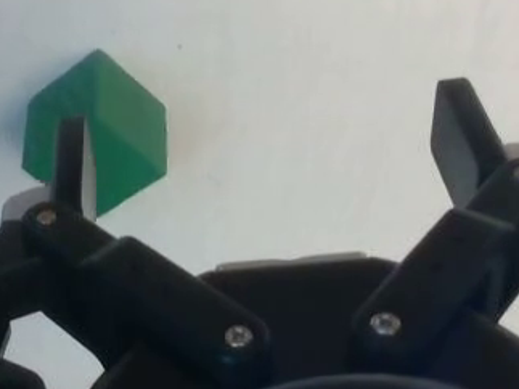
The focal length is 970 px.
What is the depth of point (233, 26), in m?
0.46
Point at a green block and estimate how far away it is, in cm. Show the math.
Position in the image: (124, 114)
Endpoints: (42, 90), (149, 185)
Apparent span = sqrt((149 - 42)^2 + (185 - 90)^2) = 143 px
Actual span ≈ 7.0 cm
Distance from the camera = focal length * actual span / apparent span = 970 * 7.0 / 143 = 47.5 cm
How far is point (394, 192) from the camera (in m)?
0.55
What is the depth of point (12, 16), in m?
0.46
